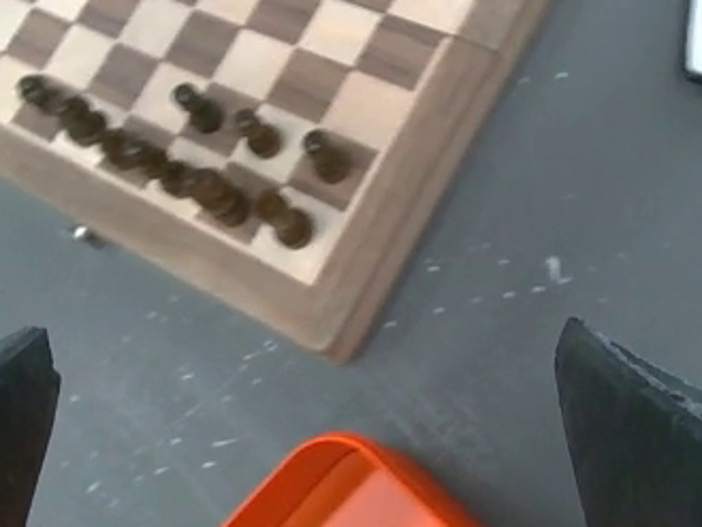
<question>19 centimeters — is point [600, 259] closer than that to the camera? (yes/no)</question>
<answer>no</answer>
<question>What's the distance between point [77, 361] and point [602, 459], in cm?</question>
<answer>around 30.5 centimeters</answer>
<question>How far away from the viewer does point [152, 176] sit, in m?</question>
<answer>around 0.353 meters</answer>
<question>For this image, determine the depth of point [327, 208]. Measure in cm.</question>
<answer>around 34.5 centimeters</answer>
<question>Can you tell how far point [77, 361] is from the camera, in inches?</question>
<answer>around 15.2 inches</answer>
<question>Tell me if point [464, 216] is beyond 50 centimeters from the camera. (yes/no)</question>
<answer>no</answer>
